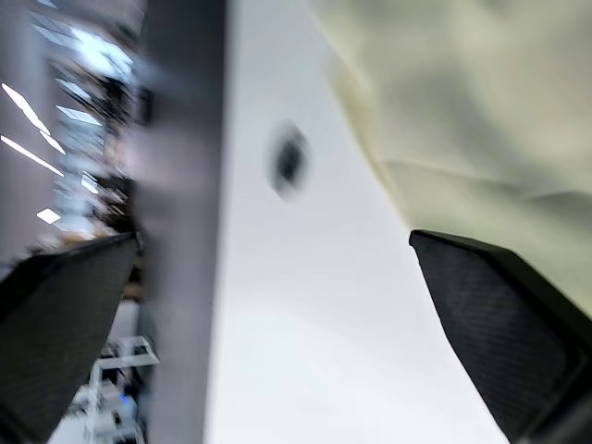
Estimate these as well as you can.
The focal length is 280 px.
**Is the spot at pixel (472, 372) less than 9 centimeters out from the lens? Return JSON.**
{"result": true}

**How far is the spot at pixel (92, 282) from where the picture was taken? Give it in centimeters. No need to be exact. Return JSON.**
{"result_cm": 7}

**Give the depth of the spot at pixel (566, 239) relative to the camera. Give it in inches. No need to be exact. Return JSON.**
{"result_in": 4}

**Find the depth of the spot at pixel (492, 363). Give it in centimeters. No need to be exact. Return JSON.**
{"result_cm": 6}

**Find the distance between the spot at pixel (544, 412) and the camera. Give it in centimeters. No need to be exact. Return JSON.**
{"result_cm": 5}

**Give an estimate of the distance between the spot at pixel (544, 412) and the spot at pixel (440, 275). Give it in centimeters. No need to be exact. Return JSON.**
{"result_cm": 4}

